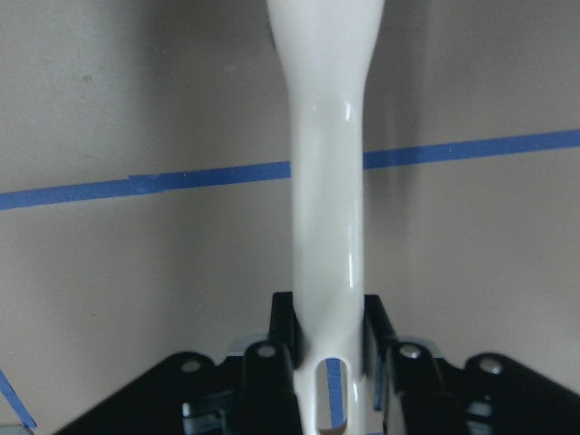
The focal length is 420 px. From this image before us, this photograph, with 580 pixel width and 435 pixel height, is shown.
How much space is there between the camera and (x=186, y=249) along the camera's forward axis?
252 mm

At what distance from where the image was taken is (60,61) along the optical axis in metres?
0.20

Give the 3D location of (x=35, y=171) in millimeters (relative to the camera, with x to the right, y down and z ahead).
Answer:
(-139, -24, 225)

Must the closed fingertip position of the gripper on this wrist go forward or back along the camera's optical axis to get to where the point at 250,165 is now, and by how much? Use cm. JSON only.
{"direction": "forward", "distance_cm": 6.8}

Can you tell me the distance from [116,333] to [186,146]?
0.480 feet

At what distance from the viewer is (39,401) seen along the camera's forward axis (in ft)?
1.04

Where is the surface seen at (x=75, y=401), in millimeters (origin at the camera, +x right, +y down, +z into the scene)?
(-167, 140, 317)

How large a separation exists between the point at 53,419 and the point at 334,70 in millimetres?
345

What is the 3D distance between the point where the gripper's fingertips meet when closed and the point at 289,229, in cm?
9.5

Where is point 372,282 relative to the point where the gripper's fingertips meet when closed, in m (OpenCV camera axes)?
(0.036, 0.003, 0.110)

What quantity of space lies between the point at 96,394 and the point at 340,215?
27.3cm

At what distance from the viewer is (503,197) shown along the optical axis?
24.2 centimetres

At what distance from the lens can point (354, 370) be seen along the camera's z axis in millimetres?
144

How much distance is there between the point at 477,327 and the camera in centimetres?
29.2

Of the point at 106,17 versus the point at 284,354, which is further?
the point at 106,17

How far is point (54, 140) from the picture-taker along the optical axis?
21.7 centimetres

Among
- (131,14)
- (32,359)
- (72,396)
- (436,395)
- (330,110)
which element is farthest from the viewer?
(72,396)

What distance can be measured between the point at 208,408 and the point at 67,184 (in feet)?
0.57

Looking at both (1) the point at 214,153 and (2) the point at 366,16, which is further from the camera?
(1) the point at 214,153

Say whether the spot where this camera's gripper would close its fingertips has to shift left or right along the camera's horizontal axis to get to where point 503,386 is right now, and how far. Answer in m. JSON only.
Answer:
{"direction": "right", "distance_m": 0.036}

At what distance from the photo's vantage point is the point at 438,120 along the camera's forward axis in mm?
218

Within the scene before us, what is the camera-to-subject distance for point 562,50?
203 mm

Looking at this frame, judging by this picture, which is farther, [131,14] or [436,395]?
[131,14]

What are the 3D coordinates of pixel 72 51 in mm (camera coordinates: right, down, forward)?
(-104, -76, 195)

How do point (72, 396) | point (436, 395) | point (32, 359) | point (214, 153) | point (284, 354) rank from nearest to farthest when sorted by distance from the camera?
point (436, 395) → point (284, 354) → point (214, 153) → point (32, 359) → point (72, 396)

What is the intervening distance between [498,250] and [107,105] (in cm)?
23.6

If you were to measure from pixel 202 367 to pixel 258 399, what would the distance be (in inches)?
1.08
